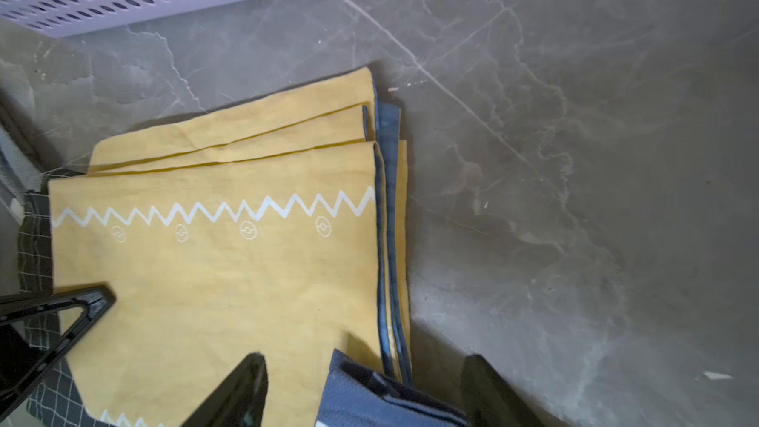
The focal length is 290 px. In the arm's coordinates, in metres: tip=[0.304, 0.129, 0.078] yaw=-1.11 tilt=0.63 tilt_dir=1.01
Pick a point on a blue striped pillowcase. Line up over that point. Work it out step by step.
Blue striped pillowcase: pixel (384, 418)
Spot straight below the gripper: (400, 316)
Offset right in the image: about -0.005 m
Offset up in the image: about -0.041 m
Image right, in the arm's axes = (cos(yaw), sin(yaw)) = (cos(-1.11), sin(-1.11)) = (0.445, -0.896)
Image up, in the arm's axes = (-sin(yaw), cos(yaw)) = (0.896, 0.445)
Move = offset right * image right + offset up * image up = -0.005 * (0.445, -0.896) + (-0.041) * (0.896, 0.445) = (-0.039, -0.014) m
New position = tip + move = (0.304, 0.129) + (-0.039, -0.014) = (0.265, 0.115) m
Distance to move = sqrt((-0.039)^2 + (-0.014)^2) = 0.041 m
Lined up before the move (within 0.02 m)? 0.041 >= 0.02, so no
